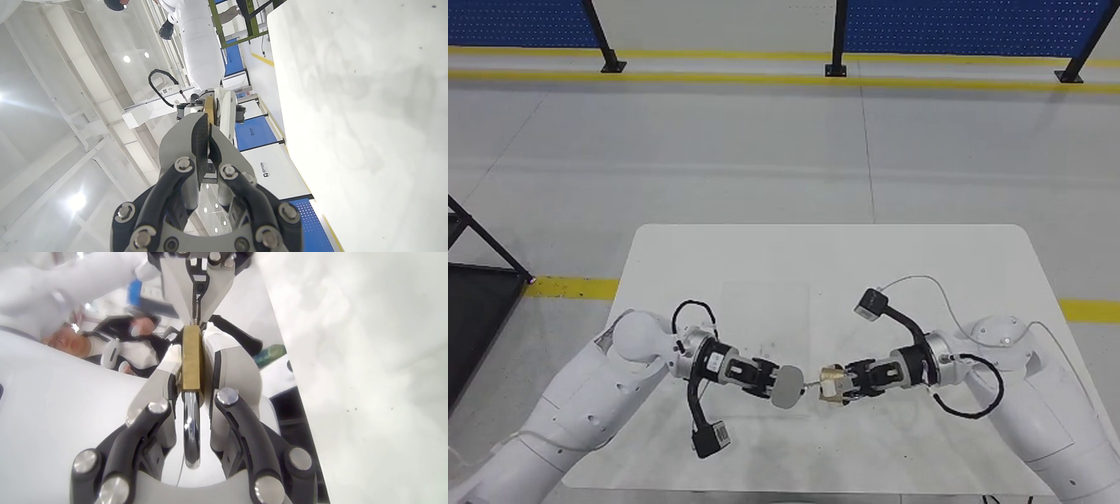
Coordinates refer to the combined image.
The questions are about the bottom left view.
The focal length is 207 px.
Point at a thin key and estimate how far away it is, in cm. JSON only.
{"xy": [197, 309], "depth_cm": 14.2}
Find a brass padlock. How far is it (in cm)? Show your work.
Pixel: (190, 358)
Endpoints: (182, 358), (202, 358)
Span in pixels = 202 - 182 = 20 px
Real span ≈ 1.1 cm
Depth = focal length × real span / span in pixels = 207 × 1.1 / 20 = 11.4 cm
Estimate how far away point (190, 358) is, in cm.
10.4
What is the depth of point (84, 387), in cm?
31.3
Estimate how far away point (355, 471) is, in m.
0.21
